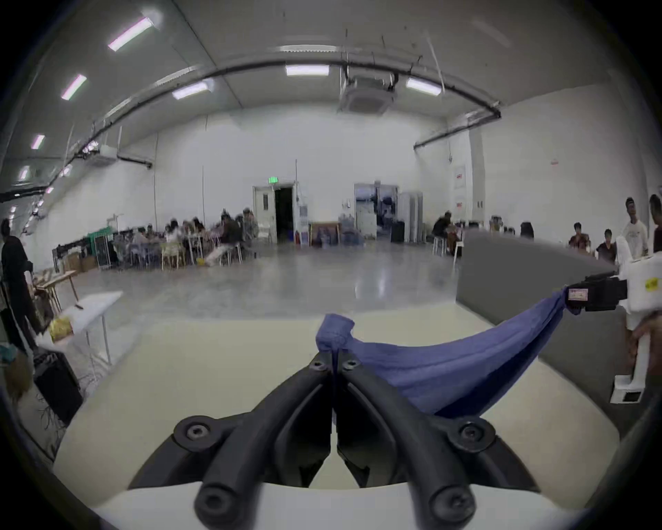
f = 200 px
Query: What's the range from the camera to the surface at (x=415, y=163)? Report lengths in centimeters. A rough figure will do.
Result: It's about 641 centimeters away.
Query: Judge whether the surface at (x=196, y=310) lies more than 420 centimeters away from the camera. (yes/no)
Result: no
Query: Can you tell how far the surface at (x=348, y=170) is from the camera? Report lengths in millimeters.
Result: Around 6276 millimeters.
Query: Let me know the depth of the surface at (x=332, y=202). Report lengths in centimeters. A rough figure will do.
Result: 650 centimeters.
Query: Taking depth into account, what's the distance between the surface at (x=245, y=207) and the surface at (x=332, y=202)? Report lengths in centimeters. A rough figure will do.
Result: About 300 centimeters.
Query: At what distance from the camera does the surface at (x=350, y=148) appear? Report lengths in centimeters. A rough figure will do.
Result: I'd say 605 centimeters.
